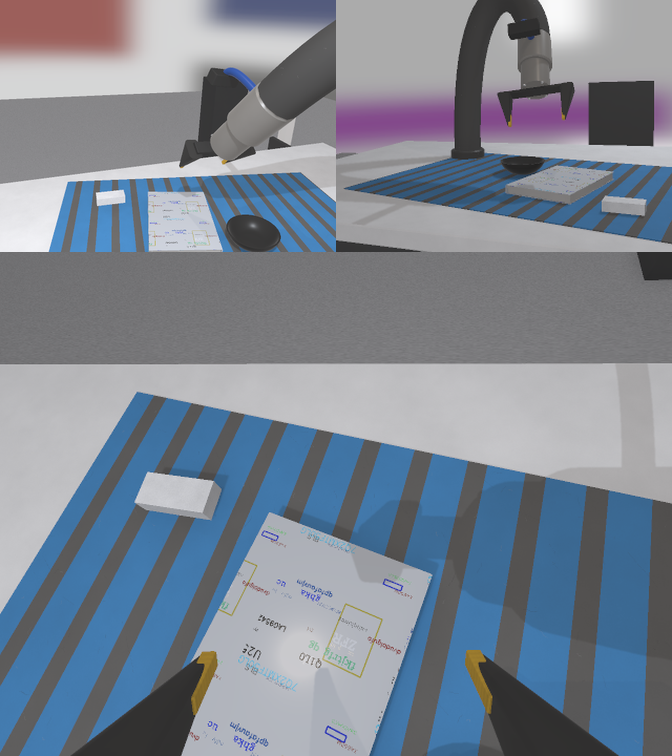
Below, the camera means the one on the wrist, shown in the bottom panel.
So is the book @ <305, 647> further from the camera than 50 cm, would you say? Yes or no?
No.
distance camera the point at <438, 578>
27.1 cm.
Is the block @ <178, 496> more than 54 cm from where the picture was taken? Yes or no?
No.
